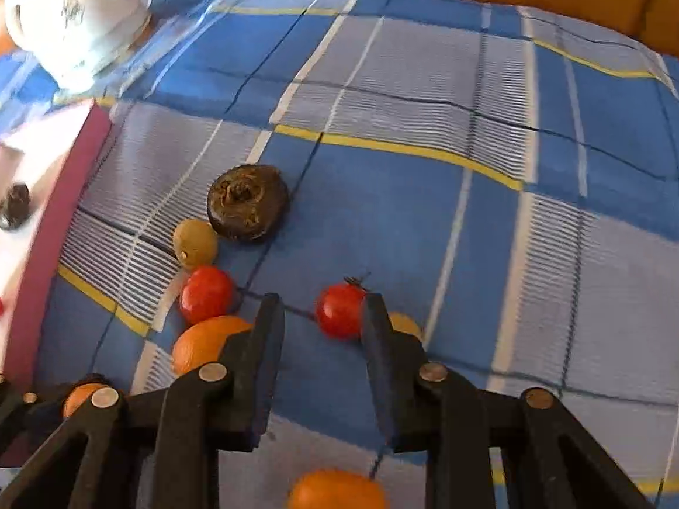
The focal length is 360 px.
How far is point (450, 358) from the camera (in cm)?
14.8
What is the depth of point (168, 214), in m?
0.21
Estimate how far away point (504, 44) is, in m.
0.25
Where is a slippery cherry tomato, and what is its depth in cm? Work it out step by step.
Pixel: (339, 310)
Opposite edges: (335, 338), (343, 282)
Size in the image = sqrt((343 - 335)^2 + (338 - 282)^2) = 57 px
True size ≈ 2.6 cm
Distance = focal length * true size / size in the image = 360 * 2.6 / 57 = 16.4 cm
